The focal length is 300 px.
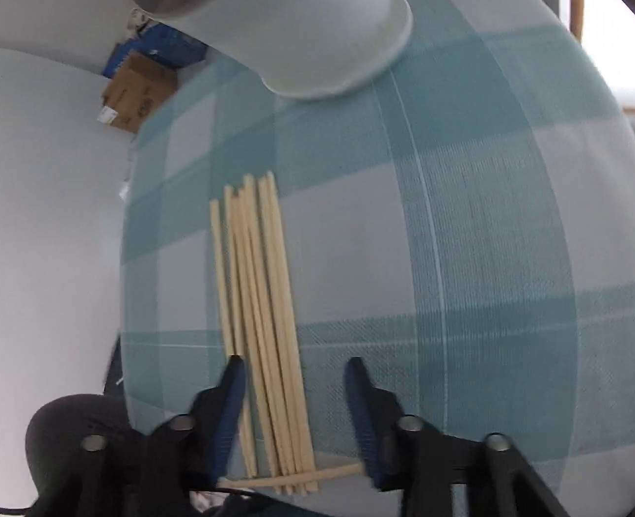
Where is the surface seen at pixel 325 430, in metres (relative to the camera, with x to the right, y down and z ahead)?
(0.005, 0.076, 0.120)

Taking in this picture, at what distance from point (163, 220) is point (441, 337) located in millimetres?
214

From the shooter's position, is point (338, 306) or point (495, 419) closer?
point (495, 419)

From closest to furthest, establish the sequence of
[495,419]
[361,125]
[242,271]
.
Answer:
[495,419] < [361,125] < [242,271]

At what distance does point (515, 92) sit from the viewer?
94mm

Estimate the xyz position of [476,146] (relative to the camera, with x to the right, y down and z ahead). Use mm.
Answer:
(63, -45, 104)

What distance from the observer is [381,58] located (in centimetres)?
12.3

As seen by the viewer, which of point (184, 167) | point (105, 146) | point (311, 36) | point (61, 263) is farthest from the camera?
point (105, 146)

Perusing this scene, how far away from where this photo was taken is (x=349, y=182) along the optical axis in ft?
0.440

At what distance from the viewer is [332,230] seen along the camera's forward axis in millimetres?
135

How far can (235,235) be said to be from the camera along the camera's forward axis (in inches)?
6.53

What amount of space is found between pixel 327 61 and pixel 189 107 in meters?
0.166

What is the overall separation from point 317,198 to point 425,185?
0.169ft

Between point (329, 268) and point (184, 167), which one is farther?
point (184, 167)

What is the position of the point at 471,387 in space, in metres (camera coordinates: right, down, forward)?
(0.057, 0.045, 0.093)

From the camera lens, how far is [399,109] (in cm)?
12.5

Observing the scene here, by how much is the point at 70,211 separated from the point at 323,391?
1096 mm

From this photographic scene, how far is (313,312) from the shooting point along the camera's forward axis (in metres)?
0.133

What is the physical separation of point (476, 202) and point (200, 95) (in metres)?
0.237

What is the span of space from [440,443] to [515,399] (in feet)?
0.148

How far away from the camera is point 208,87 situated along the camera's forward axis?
222mm

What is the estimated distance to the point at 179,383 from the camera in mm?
179

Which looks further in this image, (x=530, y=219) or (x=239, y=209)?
(x=239, y=209)
